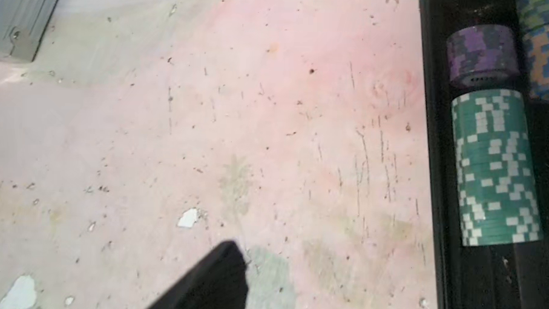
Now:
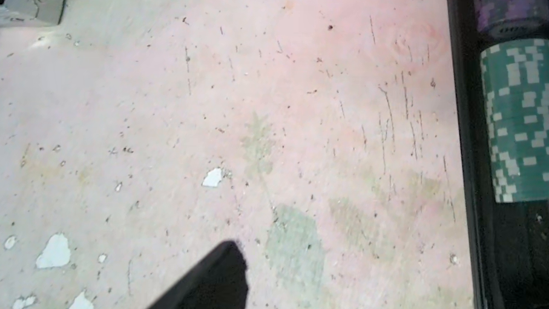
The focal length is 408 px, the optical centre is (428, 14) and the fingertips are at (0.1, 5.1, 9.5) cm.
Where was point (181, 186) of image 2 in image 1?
[156, 227]
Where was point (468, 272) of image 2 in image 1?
out of view
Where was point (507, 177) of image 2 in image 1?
[473, 221]
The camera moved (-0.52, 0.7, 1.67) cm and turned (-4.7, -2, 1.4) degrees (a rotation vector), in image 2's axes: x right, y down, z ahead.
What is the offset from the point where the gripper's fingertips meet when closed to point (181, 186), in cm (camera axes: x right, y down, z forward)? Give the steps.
In image 1: (156, 227)
Lens distortion: small
With the camera's turn undone = (156, 227) rotated by (4.7, 2, -1.4) degrees = (190, 188)
Shift in x = 190 − 181 = 9 px, too small to triangulate
Depth by eye ≈ 24.3 cm
Right of the camera ≈ -14.7 cm
Down from the camera ≈ 9.6 cm
From the fingertips = (right, down, depth) − fingertips = (-14.7, 9.6, 24.3) − (0.1, 5.1, 9.5) = (-14.8, 4.5, 14.8) cm
Is that point where the fingertips would close? no
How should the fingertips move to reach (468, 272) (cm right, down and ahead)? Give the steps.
In image 1: out of view, so can't triangulate
Depth by eye ≈ 21.3 cm
Right of the camera ≈ 2.1 cm
Down from the camera ≈ 12.6 cm
From the fingertips = (right, down, depth) − fingertips = (2.1, 12.6, 21.3) − (0.1, 5.1, 9.5) = (2.0, 7.5, 11.8) cm
Is that point where the fingertips would close? no
